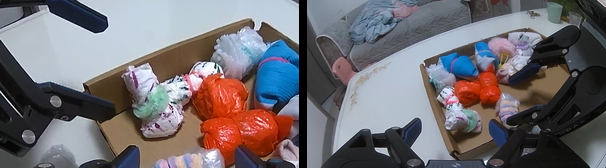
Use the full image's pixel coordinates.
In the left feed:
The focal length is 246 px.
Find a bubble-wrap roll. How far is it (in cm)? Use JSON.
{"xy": [238, 53], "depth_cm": 24.4}
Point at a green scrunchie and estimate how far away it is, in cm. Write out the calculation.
Pixel: (152, 106)
Edges: (138, 117), (167, 93)
Size in the image = sqrt((167 - 138)**2 + (117 - 93)**2) = 38 px
Physical size ~ 3.3 cm
Depth = focal length * physical size / size in the image = 246 * 3.3 / 38 = 21.4 cm
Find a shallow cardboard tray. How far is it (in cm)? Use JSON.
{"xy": [173, 61], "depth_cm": 25.2}
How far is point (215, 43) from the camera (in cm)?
27.6
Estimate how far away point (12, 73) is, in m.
0.100
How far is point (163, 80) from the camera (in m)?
0.256
